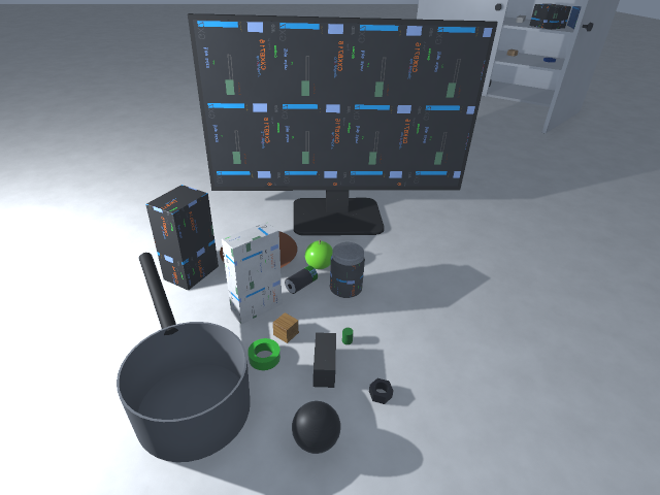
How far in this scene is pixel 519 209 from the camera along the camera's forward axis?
117.8cm

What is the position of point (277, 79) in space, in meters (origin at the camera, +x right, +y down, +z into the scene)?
(-0.107, -0.346, 0.913)

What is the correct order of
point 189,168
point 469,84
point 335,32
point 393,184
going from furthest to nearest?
1. point 189,168
2. point 393,184
3. point 469,84
4. point 335,32

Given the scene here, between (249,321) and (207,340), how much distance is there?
0.127 metres

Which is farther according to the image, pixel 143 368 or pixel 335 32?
pixel 335 32

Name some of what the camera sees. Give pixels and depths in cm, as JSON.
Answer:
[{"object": "cube", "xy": [286, 327], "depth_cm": 75.5}, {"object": "battery", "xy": [301, 279], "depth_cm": 86.6}, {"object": "nut", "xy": [381, 396], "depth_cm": 66.5}, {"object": "jar", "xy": [347, 269], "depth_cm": 82.1}]

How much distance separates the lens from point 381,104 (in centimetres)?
95.6

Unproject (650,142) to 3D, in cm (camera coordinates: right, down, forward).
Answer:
(116.8, -38.2, 161.4)

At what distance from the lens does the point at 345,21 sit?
85.8 cm

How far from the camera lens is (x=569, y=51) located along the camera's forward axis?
4.888 ft

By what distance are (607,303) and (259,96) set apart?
2.700 feet

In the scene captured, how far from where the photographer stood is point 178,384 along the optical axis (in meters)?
0.687

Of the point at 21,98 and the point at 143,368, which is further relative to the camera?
the point at 21,98

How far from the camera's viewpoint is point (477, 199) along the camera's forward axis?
47.95 inches

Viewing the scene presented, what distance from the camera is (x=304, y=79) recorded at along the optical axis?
0.916 meters

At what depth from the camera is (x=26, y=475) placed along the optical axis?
0.570 metres

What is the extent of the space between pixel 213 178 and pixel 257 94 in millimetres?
225

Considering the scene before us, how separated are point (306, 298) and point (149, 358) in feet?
1.022
